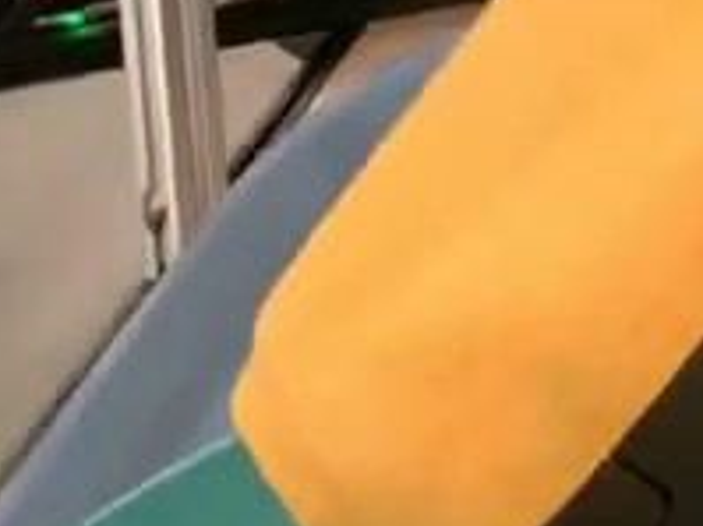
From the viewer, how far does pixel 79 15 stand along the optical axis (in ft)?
1.74

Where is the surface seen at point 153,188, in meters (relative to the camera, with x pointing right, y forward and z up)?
(-0.055, 0.359, 0.022)

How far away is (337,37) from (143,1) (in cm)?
6.7

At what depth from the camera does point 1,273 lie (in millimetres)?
2627

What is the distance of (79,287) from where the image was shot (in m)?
2.37

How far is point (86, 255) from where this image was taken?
2453 millimetres

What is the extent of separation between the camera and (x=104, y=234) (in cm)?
248.2

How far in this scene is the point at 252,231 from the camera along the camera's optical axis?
0.30 metres

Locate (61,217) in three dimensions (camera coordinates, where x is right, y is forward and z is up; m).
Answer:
(-0.587, 2.653, 0.105)

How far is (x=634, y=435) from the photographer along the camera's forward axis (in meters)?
0.08

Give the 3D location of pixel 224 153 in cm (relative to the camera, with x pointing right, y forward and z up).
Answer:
(-3.6, 36.0, 3.3)

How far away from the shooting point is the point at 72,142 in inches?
116.23

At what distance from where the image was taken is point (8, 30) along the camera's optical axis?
1.800 feet
